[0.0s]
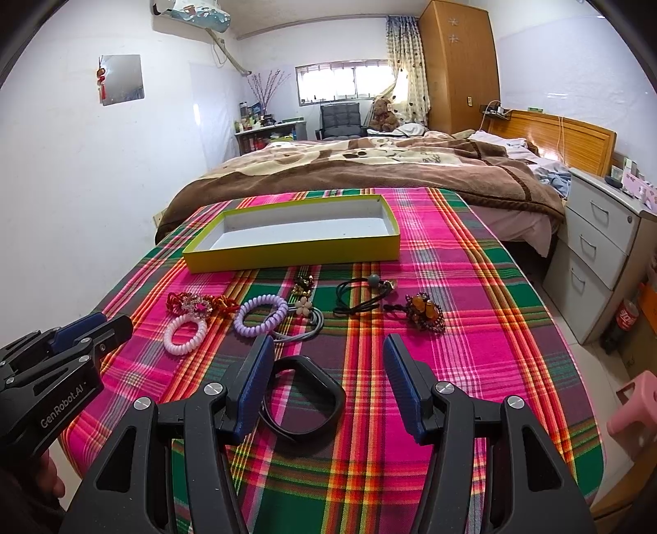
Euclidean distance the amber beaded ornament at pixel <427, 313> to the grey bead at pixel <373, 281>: 2.7 in
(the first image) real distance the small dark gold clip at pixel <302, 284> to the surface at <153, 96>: 80.6 in
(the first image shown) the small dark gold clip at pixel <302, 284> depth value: 10.1 in
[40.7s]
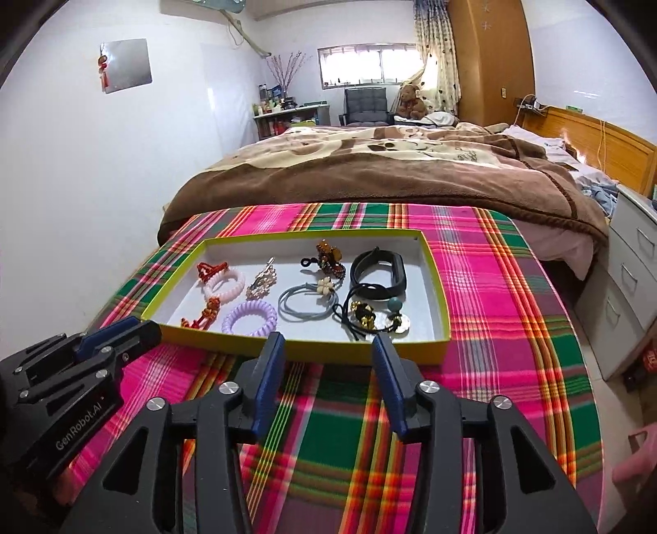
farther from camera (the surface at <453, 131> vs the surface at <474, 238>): The surface at <453, 131>
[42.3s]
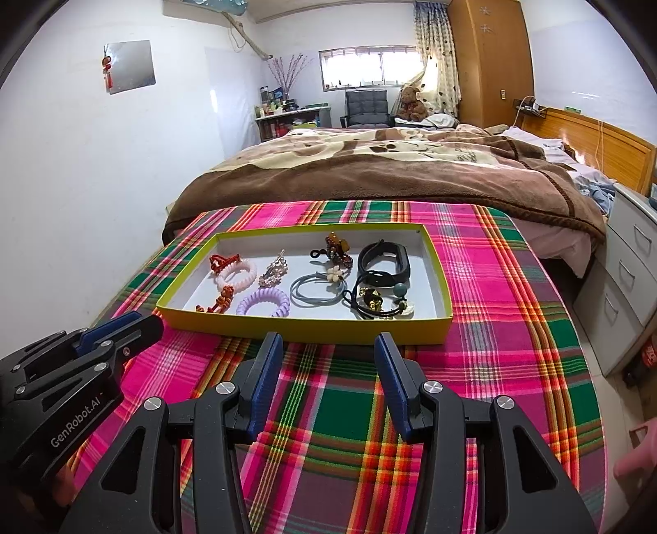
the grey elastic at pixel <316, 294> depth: 10.0 in
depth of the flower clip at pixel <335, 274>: 10.0 in
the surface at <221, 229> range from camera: 16.6 in
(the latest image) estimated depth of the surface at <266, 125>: 94.9 in
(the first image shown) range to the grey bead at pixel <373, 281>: 9.9 in
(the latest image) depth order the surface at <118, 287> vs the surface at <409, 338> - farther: The surface at <118, 287>
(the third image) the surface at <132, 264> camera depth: 47.2 in
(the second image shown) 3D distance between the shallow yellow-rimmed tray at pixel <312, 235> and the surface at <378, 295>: 4.4 in
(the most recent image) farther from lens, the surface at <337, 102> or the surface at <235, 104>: The surface at <337, 102>
